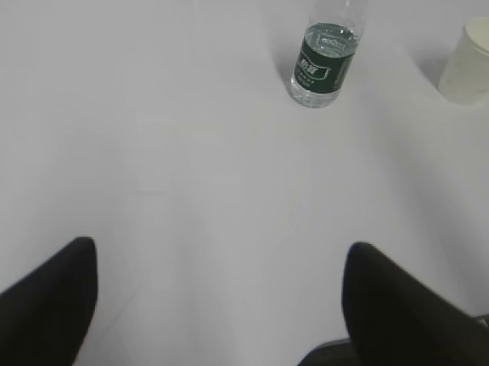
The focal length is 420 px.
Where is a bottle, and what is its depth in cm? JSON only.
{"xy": [334, 29], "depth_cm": 42.2}
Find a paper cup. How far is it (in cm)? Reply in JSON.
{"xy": [463, 84], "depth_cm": 50.2}
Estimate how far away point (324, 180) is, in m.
0.436
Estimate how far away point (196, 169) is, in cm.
43.5
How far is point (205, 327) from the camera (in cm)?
33.4
